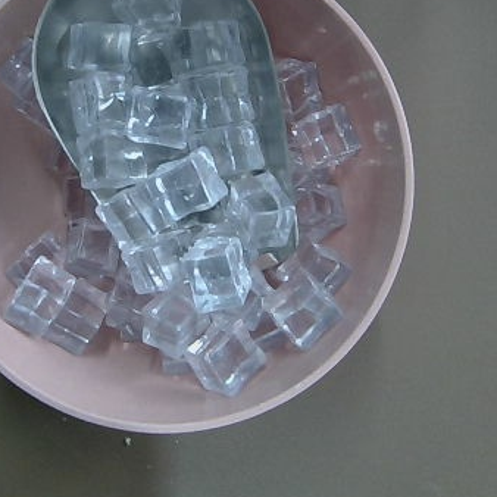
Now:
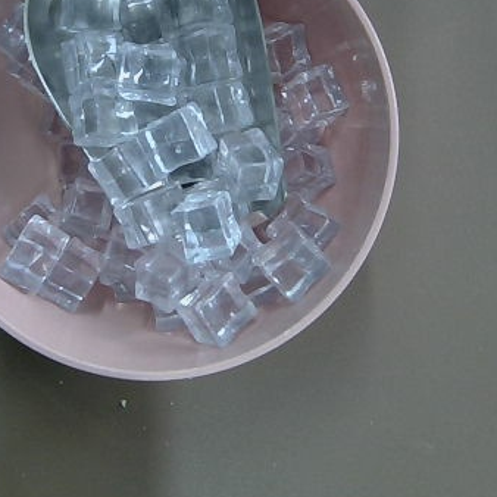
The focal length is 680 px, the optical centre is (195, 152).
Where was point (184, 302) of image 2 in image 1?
[192, 349]
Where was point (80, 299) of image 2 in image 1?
[85, 341]
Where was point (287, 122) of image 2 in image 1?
[298, 163]
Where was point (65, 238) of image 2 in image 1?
[71, 280]
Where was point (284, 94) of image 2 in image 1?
[295, 132]
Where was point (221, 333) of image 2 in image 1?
[229, 380]
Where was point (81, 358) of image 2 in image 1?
[87, 408]
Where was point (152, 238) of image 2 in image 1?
[160, 283]
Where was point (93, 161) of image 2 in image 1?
[101, 204]
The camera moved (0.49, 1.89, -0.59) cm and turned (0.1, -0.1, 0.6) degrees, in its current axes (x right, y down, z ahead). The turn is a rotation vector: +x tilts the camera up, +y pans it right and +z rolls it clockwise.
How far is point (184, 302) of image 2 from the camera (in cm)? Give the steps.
Same point in image 1: (192, 349)
Lens distortion: small
With the camera's turn undone = (192, 349) rotated by (-0.1, 0.1, -0.6) degrees = (195, 350)
Parallax in y = 350 - 302 = 48 px
Pixels from centre = 350 - 152 = 198 px
Depth = (focal length · move down - pixels from centre · move ahead) / parallax = (680 · 1.89 - 198 · (-0.59)) / 48 = (1285.2 - (-116.82)) / 48 = 1402.02 / 48 = 29.2 cm
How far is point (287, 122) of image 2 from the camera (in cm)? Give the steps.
Same point in image 1: (298, 163)
Lens distortion: small
With the camera's turn undone = (298, 163) rotated by (-0.1, 0.1, -0.6) degrees = (299, 163)
Parallax in y = 163 - 122 = 41 px
Pixels from centre = 163 - 152 = 11 px
Depth = (focal length · move down - pixels from centre · move ahead) / parallax = (680 · 1.89 - 11 · (-0.59)) / 41 = (1285.2 - (-6.49)) / 41 = 1291.69 / 41 = 31.5 cm
